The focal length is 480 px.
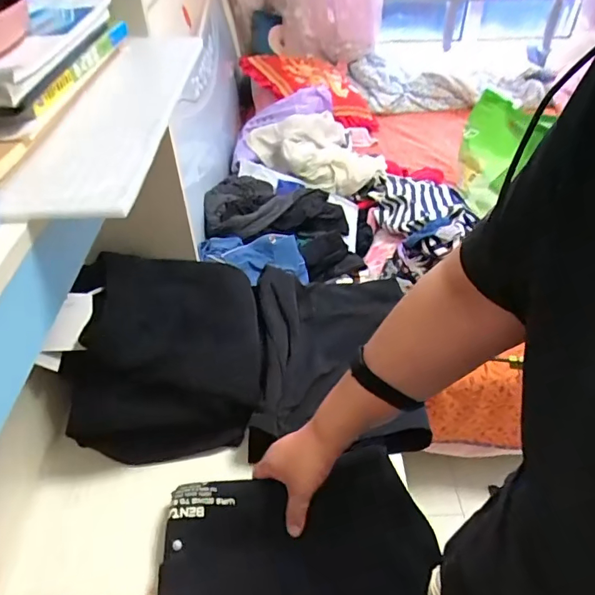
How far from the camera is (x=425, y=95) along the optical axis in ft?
8.696

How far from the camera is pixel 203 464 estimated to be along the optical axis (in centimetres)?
72.1

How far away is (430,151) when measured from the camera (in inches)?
87.34

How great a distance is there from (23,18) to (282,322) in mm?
560

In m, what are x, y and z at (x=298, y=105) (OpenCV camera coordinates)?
(0.004, -0.725, 1.814)

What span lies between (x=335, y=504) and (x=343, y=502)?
12 mm

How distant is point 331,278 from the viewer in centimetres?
129.1

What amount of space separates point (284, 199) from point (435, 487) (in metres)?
0.982

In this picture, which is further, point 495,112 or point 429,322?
point 495,112

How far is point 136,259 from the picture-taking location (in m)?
0.800

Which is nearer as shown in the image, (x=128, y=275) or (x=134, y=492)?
(x=134, y=492)

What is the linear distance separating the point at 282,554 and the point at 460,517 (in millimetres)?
999

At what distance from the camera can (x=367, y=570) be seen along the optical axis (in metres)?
0.612

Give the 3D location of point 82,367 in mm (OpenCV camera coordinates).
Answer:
(-314, 102, 701)

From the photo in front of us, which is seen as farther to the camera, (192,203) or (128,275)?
(192,203)

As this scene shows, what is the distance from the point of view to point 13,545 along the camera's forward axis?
0.619 metres

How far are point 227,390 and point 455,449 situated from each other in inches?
32.86

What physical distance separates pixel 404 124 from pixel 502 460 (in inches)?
70.64

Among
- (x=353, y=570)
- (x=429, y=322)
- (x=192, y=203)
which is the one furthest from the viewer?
(x=192, y=203)

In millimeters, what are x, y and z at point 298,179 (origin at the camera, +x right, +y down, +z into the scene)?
(3, -371, 1506)

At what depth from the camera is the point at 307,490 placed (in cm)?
57.8

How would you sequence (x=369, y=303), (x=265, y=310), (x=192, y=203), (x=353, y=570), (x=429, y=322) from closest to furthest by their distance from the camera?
(x=429, y=322)
(x=353, y=570)
(x=265, y=310)
(x=369, y=303)
(x=192, y=203)

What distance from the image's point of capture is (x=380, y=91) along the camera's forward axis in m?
2.677
